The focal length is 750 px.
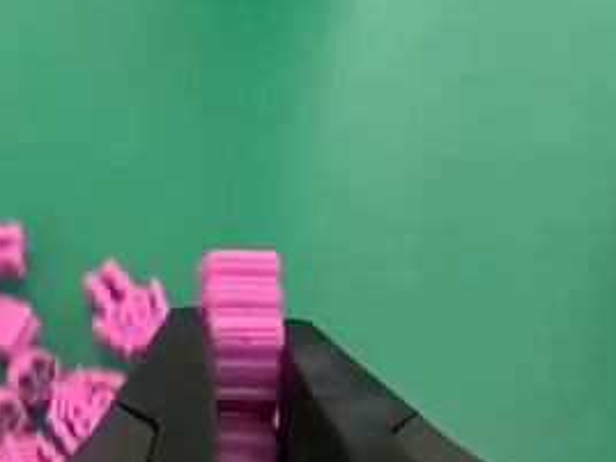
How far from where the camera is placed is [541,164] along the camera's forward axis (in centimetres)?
22.1

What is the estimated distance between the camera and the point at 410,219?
0.206 metres

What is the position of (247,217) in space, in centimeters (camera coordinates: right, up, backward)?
(-1.7, 0.4, -20.0)

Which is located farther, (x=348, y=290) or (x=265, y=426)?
(x=348, y=290)

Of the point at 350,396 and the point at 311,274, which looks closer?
the point at 350,396

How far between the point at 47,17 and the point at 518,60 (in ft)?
0.482

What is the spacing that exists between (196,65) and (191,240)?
2.39 inches

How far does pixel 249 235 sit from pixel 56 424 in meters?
0.070

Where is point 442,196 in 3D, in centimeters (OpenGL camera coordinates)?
(3.5, 0.9, -21.1)

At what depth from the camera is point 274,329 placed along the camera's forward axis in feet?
0.328

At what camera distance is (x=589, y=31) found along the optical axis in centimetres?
24.9

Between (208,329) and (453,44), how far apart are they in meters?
0.167

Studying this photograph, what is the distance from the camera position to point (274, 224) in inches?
7.88

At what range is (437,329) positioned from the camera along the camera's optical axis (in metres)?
0.191

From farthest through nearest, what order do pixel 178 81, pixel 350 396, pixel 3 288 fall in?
pixel 178 81 → pixel 3 288 → pixel 350 396

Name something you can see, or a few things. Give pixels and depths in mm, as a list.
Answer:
- single purple trinket [240,364]: 97 mm

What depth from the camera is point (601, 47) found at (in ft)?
0.807

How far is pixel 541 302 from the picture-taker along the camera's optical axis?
0.653 ft
